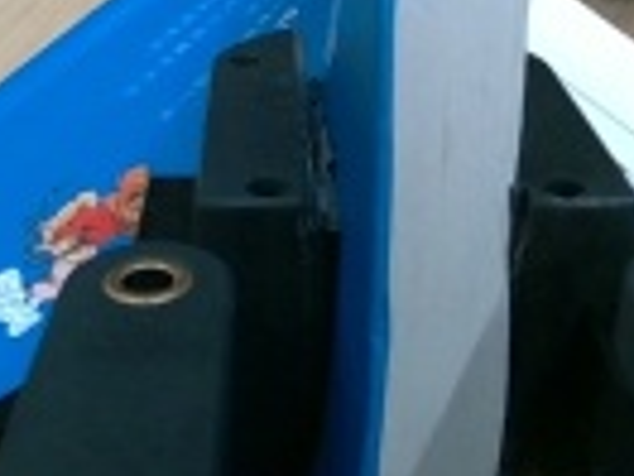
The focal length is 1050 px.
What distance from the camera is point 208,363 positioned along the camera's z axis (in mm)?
67

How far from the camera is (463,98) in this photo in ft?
0.271

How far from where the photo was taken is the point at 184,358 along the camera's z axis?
0.068 metres

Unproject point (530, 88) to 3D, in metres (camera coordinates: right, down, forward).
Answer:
(0.021, -0.015, 0.101)

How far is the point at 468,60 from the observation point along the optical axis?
3.25 inches

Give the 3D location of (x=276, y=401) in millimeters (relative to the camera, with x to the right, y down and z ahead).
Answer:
(-3, 13, 85)

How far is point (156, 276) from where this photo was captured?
0.077 m

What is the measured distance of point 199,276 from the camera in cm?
7.6

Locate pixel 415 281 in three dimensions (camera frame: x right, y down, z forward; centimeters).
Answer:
(0.8, 0.3, 8.1)

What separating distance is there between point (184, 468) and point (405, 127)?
3.4 cm

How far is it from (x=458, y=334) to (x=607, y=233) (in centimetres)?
1.4

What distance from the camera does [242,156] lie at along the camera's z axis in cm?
8.9

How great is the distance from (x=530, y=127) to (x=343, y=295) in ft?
0.077

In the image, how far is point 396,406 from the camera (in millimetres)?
80

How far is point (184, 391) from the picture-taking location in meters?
0.065
